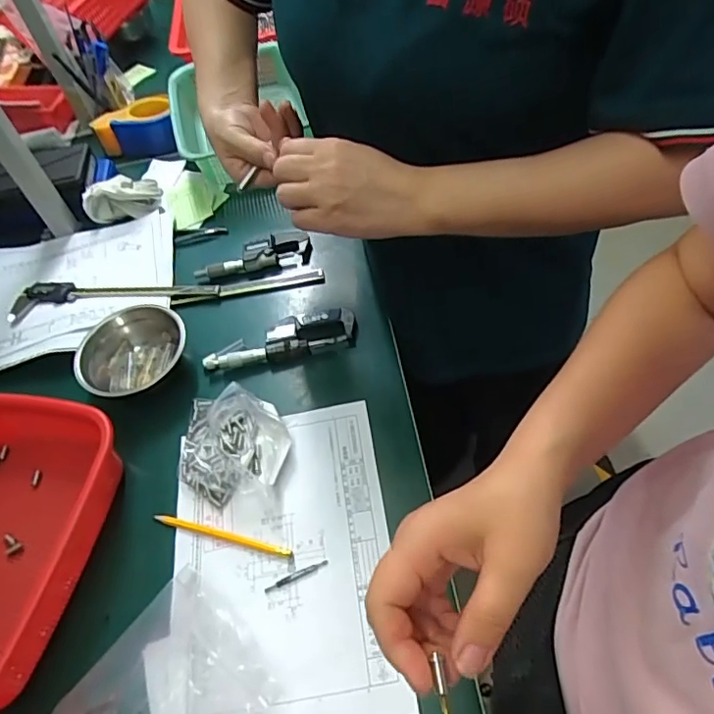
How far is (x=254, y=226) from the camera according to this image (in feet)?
2.630

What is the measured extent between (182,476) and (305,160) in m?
0.342

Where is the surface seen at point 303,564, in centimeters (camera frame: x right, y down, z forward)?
(-5.0, 19.4, 51.6)

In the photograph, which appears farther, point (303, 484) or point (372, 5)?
point (303, 484)

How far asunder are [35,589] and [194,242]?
464 millimetres

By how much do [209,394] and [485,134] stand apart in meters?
0.417

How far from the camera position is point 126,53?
1052 millimetres

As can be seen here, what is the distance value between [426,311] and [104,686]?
47.1cm

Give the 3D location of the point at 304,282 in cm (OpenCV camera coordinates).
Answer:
(-6.8, -9.6, 71.4)

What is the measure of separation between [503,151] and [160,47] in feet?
3.012

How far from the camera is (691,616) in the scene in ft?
0.836

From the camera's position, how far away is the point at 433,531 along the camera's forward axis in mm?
259

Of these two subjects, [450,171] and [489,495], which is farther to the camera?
[450,171]

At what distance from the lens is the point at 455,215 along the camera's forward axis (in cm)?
41.2

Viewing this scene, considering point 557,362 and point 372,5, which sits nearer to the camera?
point 372,5

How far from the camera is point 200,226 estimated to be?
786mm

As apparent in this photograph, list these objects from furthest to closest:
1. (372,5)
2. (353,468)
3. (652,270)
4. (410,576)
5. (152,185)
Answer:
(152,185) → (353,468) → (372,5) → (652,270) → (410,576)

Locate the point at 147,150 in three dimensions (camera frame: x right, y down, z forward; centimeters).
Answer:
(-33.8, -33.4, 89.3)

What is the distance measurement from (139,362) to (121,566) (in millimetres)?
229

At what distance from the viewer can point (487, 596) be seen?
0.818 feet

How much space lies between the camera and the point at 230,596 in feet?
1.666

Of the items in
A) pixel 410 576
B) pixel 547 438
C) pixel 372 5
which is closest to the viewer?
pixel 410 576

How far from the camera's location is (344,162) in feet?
1.339
